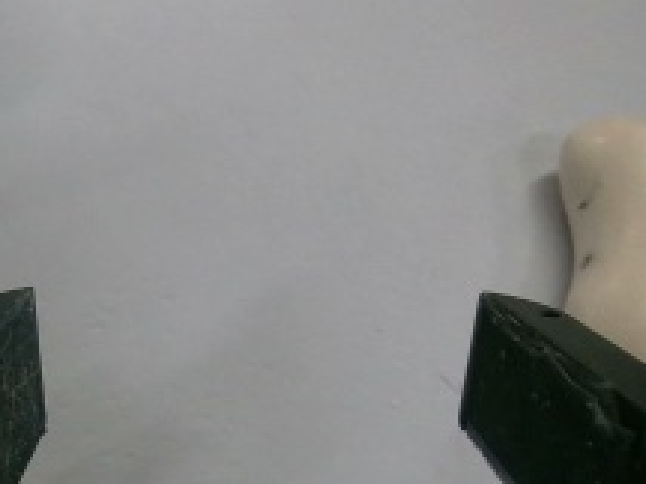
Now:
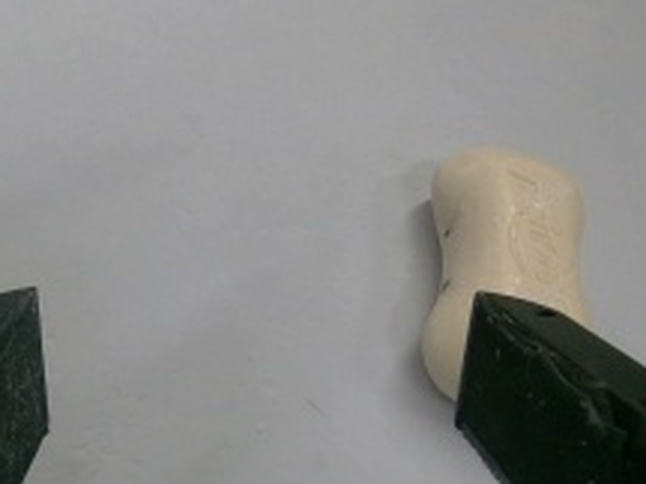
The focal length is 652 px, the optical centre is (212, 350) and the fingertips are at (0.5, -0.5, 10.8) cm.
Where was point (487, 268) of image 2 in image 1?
[637, 241]
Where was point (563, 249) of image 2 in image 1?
out of view
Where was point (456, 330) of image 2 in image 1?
[608, 305]
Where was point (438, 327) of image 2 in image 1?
[585, 302]
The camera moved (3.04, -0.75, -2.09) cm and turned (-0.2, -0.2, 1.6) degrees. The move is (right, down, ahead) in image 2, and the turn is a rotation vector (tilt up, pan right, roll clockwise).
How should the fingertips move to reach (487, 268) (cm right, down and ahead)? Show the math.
Same point in image 1: (637, 241)
Lens distortion: small
Without the rotation = (637, 241) rotated by (0.2, 0.2, -1.6) degrees = (637, 227)
Disparity in x = 637 - 487 = 150 px
Pixels from centre = 637 - 212 = 425 px
Depth = (focal length * move right - pixels from centre * move ahead) / disparity = (652 * 3.04 - 425 * (-2.09)) / 150 = (1982.08 - (-888.25)) / 150 = 2870.33 / 150 = 19.1 cm
Right of the camera = (x - centre x) * depth / focal length = (487 - 212) * 19.1 / 652 = 8.1 cm
Down from the camera = (y - centre y) * depth / focal length = (268 - 350) * 19.1 / 652 = -2.4 cm
Offset = (right, down, depth) - fingertips = (8.1, -2.4, 19.1) - (0.5, -0.5, 10.8) = (7.6, -1.9, 8.3) cm
Between the fingers? no
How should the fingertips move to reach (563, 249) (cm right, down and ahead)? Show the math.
Same point in image 1: out of view, so can't triangulate
Depth ≈ 18.8 cm
Right of the camera = (x - centre x) * depth / focal length = (563 - 212) * 18.8 / 652 = 10.1 cm
Down from the camera = (y - centre y) * depth / focal length = (249 - 350) * 18.8 / 652 = -2.9 cm
Offset = (right, down, depth) - fingertips = (10.1, -2.9, 18.8) - (0.5, -0.5, 10.8) = (9.6, -2.4, 8.0) cm
Between the fingers? no
